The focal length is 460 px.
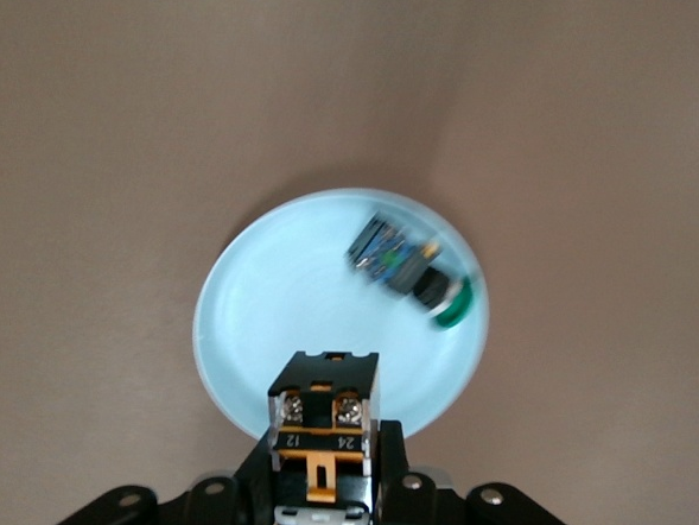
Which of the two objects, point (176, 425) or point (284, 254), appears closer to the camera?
point (284, 254)

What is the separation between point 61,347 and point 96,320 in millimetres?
30

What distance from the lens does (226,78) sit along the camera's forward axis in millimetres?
257

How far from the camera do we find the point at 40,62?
24.5 centimetres

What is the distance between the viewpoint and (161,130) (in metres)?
0.261

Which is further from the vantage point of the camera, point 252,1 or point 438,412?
point 438,412

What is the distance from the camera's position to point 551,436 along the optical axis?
36.2 centimetres

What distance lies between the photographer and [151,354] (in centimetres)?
29.9

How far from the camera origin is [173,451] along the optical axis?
0.322 meters

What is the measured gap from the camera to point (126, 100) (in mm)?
254

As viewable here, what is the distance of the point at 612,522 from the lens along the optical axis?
40.1 centimetres

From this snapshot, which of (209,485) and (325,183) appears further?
(325,183)

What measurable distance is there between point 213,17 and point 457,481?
36.5cm

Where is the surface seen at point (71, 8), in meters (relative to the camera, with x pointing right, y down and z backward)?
(-0.141, -0.129, -0.239)

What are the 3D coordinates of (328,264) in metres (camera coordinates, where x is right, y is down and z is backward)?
(-0.013, 0.001, -0.293)

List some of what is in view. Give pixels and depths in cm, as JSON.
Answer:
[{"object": "orange switch", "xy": [323, 429], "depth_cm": 13.2}]

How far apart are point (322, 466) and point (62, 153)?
0.754 ft

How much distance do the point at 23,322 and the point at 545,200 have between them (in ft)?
1.110
